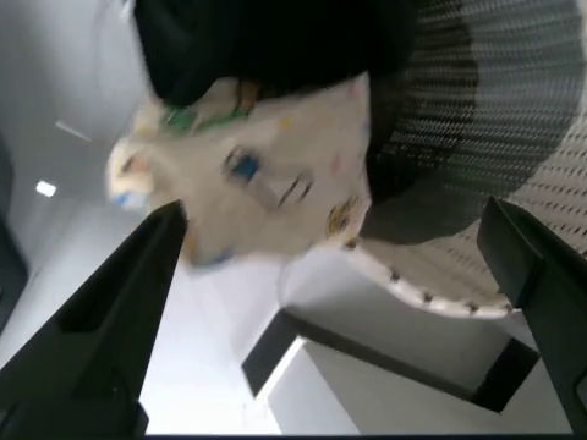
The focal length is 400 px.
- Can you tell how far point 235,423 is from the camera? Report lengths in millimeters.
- I'd estimate 855mm.
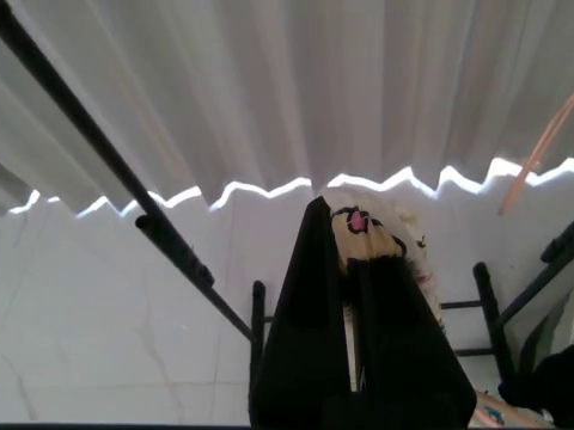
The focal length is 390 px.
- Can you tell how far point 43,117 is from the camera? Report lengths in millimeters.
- I'd estimate 1184mm.
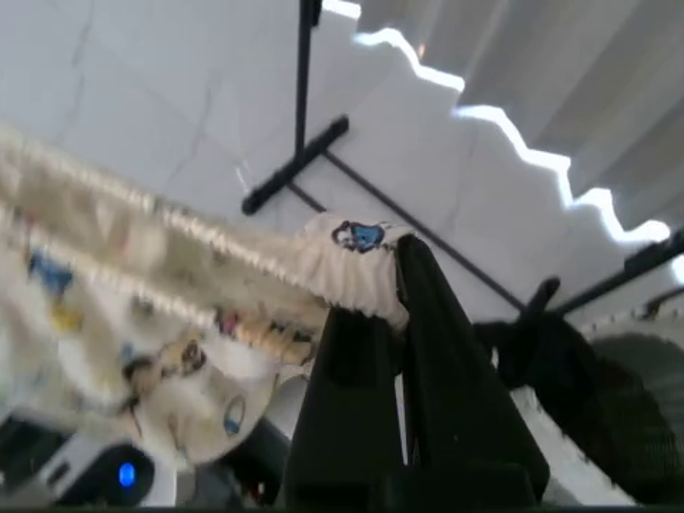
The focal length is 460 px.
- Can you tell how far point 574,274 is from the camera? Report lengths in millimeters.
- I'd estimate 1231mm.
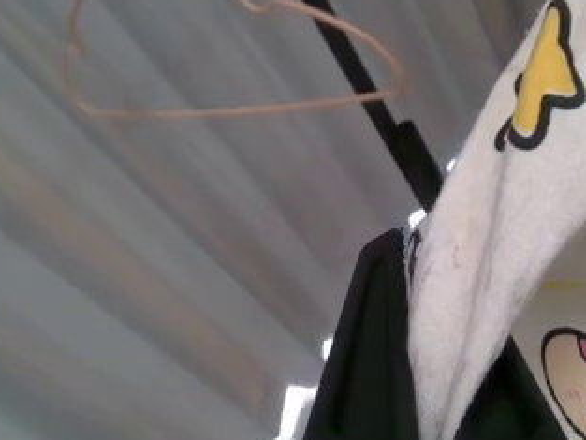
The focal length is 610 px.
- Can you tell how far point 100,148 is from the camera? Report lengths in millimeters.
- I'd estimate 1017mm.
